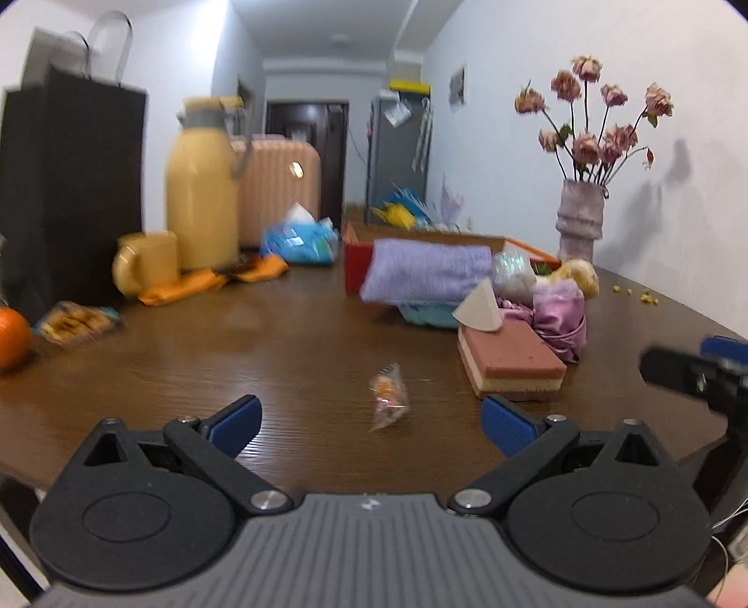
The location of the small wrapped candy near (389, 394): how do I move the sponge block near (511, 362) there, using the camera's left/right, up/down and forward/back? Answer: Left 3.6 in, down 0.7 in, back 0.5 in.
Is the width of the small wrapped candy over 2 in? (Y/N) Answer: N.
